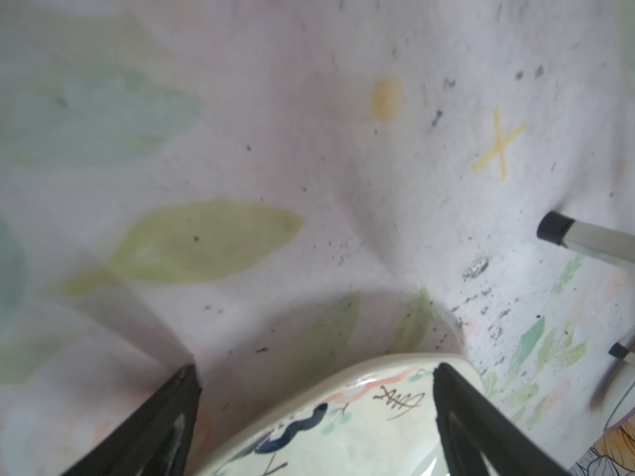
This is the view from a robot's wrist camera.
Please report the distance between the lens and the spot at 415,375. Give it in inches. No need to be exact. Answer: ~6 inches.
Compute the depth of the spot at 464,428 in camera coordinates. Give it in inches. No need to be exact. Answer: ~3 inches.
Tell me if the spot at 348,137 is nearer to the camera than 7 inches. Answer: Yes.
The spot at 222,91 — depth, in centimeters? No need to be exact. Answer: ~7 centimeters.
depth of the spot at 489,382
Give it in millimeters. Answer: ~210 millimeters.
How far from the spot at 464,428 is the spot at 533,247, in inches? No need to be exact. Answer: ~5 inches.
